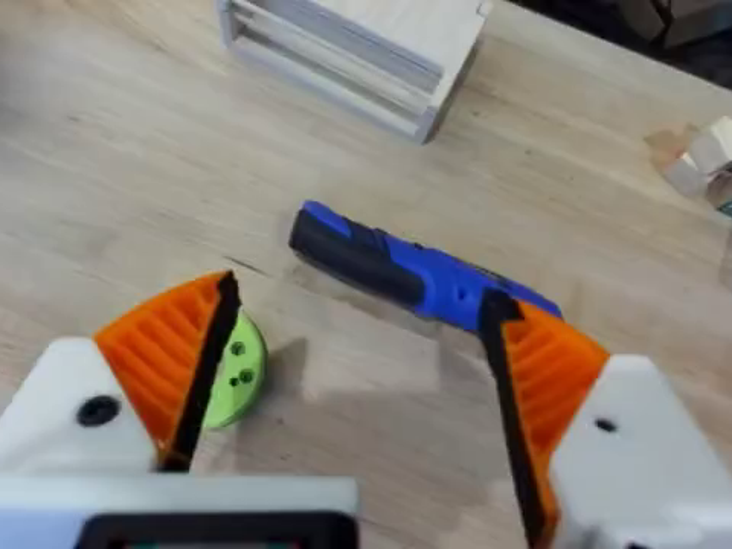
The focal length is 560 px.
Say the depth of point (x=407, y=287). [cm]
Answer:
Looks like 37.2 centimetres.
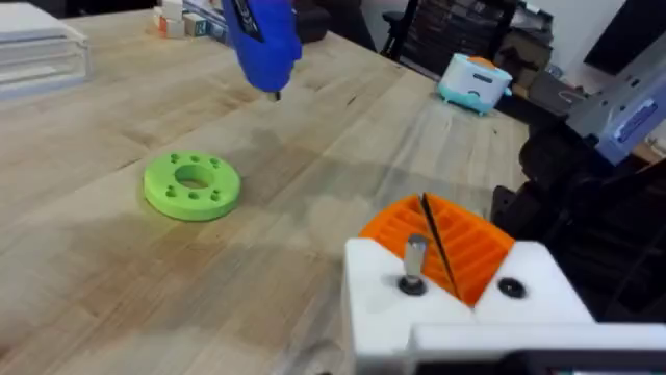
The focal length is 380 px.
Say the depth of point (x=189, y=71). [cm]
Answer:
Looks like 57.1 centimetres.
